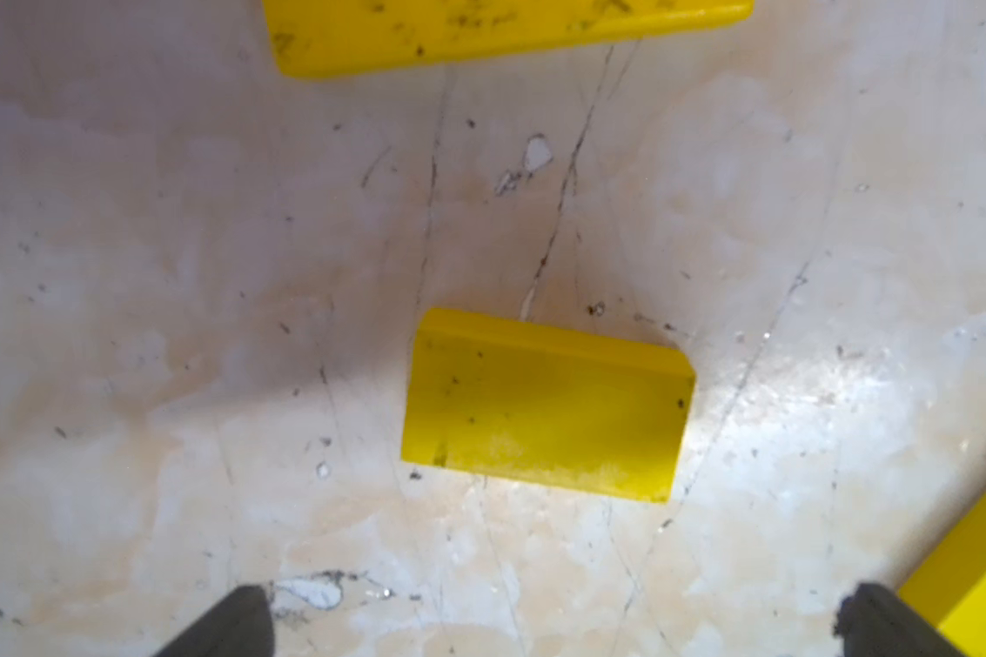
* **end effector centering move for the short yellow block located at (546, 405):** 0.2 centimetres to the left, then 1.1 centimetres up
* **forward reach from fingertips to the short yellow block located at (546, 405):** 3.9 centimetres
